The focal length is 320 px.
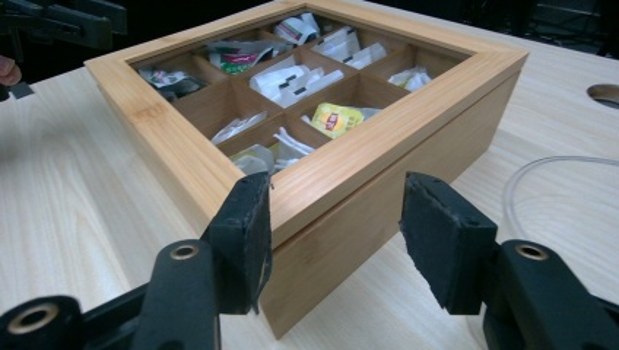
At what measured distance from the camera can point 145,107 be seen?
18.8cm

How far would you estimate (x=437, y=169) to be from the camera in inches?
8.22

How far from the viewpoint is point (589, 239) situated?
0.145 metres

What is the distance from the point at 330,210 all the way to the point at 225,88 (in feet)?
0.484

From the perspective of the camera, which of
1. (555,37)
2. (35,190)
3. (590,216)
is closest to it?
(590,216)

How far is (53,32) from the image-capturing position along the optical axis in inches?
9.74

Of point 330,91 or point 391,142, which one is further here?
point 330,91

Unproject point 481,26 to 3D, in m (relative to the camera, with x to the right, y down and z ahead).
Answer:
(0.963, -0.827, 1.762)

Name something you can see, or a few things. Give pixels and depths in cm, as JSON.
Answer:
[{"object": "box", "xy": [343, 241], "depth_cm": 16.7}]

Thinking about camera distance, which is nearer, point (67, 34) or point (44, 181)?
point (67, 34)

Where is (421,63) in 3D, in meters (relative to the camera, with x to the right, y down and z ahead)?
(0.094, -0.093, 0.265)

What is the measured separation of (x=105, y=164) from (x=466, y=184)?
32.1 cm

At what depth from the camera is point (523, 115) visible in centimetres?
30.4

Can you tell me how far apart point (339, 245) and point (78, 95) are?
1.351 ft

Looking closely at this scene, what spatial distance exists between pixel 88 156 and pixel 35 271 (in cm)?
12.7

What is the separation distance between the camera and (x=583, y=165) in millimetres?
131

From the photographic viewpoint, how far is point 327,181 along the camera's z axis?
0.136 metres

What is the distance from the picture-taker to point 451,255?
7.0cm
